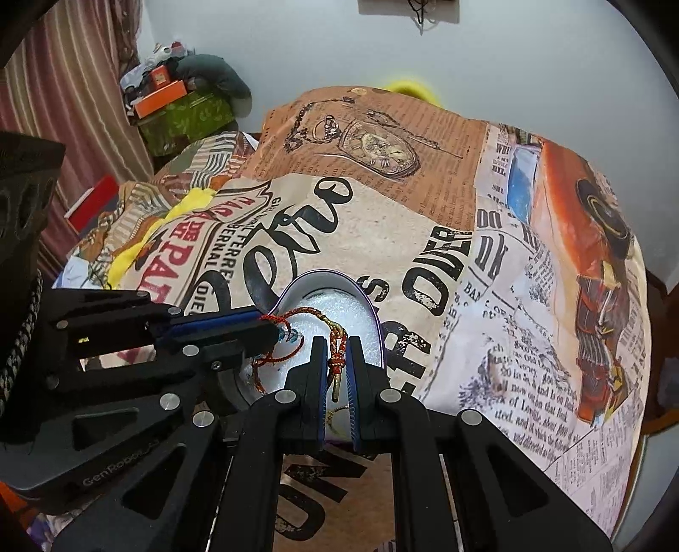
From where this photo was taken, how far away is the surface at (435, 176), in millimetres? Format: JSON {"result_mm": 335}
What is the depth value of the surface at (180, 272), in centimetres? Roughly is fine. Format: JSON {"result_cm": 21}
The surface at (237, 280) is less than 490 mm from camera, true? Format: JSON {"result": true}
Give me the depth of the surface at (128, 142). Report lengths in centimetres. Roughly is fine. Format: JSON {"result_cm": 107}
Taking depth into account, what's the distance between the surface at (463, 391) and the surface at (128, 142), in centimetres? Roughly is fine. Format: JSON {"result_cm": 185}
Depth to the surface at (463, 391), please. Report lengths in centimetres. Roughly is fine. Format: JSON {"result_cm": 14}
